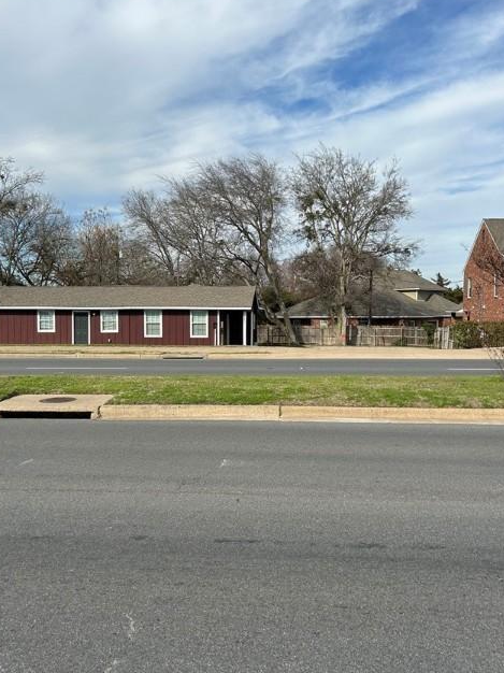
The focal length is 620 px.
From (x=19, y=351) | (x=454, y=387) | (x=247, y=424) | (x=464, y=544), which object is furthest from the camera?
(x=19, y=351)

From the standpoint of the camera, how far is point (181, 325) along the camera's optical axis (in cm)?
3584

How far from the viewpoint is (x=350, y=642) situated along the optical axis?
3.34 metres

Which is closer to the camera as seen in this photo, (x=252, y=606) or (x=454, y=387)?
(x=252, y=606)

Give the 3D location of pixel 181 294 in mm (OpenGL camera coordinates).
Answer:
(-4257, 2543, -37176)

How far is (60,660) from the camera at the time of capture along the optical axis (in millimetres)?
3117

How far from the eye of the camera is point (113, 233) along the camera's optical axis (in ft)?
188

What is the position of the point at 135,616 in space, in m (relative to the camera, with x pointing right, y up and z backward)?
(-0.68, -1.64, -3.59)

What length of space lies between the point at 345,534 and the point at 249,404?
611cm

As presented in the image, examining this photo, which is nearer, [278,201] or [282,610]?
[282,610]

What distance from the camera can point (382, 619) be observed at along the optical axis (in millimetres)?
3597

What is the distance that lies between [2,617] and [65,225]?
170 feet

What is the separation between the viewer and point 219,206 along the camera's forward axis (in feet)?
142

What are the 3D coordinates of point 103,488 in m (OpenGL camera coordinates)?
(-1.51, -1.55, -6.27)

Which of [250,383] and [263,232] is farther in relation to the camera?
[263,232]

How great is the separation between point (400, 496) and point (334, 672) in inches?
126

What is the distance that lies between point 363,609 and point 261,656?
821 millimetres

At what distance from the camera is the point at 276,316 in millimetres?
50152

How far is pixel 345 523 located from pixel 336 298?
39.3 m

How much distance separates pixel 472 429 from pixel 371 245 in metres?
34.9

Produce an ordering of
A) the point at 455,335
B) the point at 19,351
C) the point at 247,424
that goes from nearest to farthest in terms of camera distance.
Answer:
1. the point at 247,424
2. the point at 19,351
3. the point at 455,335

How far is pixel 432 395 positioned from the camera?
1160 cm

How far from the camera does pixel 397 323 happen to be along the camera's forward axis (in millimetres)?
53386
